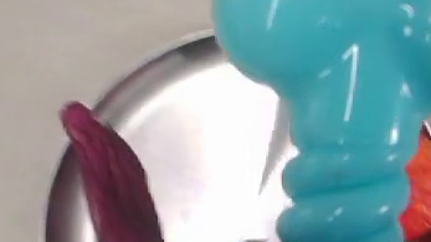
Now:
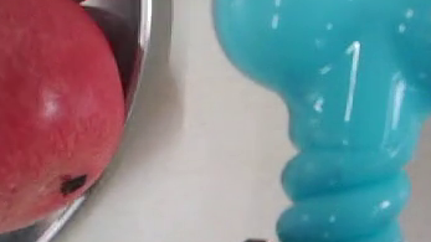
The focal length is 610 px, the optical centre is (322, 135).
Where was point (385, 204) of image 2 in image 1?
moved
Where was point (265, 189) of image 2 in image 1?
out of view
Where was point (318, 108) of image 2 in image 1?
moved
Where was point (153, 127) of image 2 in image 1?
out of view
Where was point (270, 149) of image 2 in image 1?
out of view
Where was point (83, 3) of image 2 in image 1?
out of view
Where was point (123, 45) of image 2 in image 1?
out of view
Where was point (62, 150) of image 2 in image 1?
out of view
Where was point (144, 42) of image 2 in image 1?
out of view
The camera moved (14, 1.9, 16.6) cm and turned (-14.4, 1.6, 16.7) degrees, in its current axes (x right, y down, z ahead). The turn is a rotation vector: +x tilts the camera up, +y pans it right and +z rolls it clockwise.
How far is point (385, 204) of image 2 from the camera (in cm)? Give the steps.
Same point in image 1: it moved, so can't triangulate
Depth ≈ 10.5 cm
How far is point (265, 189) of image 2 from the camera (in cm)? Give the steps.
Same point in image 1: out of view, so can't triangulate
Depth ≈ 24.1 cm
